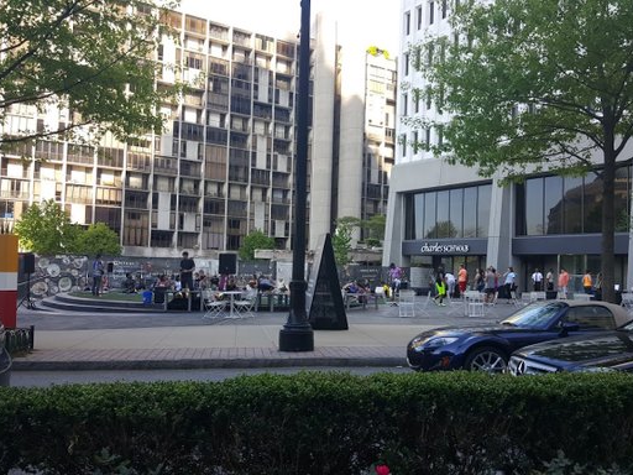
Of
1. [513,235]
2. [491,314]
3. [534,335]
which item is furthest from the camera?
[513,235]

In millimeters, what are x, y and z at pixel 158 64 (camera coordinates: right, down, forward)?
(-3690, -4036, 14822)

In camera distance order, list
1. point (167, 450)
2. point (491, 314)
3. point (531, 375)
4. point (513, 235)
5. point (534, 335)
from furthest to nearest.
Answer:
point (513, 235)
point (491, 314)
point (534, 335)
point (531, 375)
point (167, 450)

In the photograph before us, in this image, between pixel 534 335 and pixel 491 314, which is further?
pixel 491 314

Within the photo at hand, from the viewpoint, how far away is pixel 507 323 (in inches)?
408

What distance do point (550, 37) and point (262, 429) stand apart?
42.5 feet

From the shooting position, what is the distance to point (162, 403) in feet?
11.4

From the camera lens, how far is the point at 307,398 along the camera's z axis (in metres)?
3.58

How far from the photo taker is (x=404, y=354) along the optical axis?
1219 cm

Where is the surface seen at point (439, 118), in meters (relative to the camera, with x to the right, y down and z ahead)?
(9.19, -8.92, 47.75)

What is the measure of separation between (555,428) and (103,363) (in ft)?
28.8

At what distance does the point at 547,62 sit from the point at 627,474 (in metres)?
12.3

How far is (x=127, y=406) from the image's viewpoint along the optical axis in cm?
343

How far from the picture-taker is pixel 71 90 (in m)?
12.7

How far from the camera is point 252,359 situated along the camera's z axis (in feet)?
36.6

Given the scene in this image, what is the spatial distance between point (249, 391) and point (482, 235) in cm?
4425

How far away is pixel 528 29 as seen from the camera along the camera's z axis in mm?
14471

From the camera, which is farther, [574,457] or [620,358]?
[620,358]

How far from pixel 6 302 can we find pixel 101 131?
14.1 feet

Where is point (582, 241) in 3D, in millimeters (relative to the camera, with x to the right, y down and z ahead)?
(15893, 260, 38286)

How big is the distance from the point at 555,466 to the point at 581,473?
24cm

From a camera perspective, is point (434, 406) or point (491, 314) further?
point (491, 314)

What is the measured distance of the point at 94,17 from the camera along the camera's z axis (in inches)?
499
